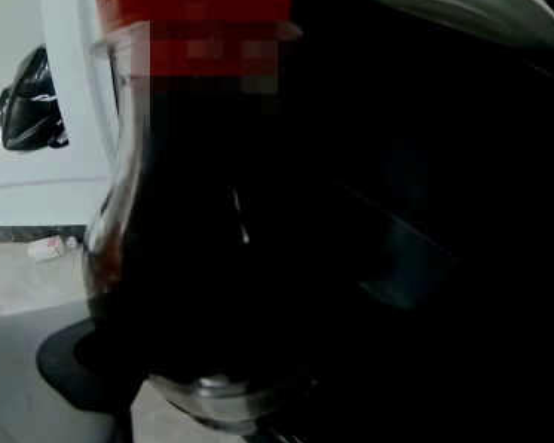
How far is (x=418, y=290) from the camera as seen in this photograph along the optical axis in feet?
1.046

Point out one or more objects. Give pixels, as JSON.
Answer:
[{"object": "dark cola bottle", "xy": [195, 207]}]

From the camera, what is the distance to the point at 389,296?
14.17 inches

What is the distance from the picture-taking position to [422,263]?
0.981 ft

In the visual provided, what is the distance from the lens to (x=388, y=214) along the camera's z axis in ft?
0.992
